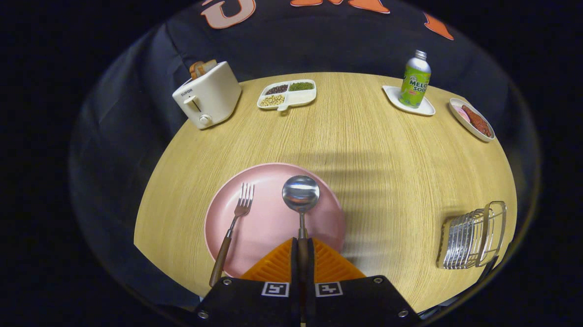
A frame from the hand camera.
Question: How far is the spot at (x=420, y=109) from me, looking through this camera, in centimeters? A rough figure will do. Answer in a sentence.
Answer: The spot at (x=420, y=109) lies at roughly 30 cm from the camera.

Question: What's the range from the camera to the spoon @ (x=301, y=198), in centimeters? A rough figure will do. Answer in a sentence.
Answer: The spoon @ (x=301, y=198) sits 16 cm from the camera.

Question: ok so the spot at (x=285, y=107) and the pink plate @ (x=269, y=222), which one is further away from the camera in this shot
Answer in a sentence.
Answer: Between the pink plate @ (x=269, y=222) and the spot at (x=285, y=107), the one that lies farther from the camera is the spot at (x=285, y=107).

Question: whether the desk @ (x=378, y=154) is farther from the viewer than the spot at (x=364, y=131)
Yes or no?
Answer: no

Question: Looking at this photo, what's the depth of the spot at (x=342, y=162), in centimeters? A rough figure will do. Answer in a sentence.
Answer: From the lens, the spot at (x=342, y=162) is about 26 cm away.

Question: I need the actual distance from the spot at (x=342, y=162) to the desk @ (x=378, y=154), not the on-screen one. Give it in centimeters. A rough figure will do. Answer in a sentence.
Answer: distance from the spot at (x=342, y=162) to the desk @ (x=378, y=154) is roughly 7 cm

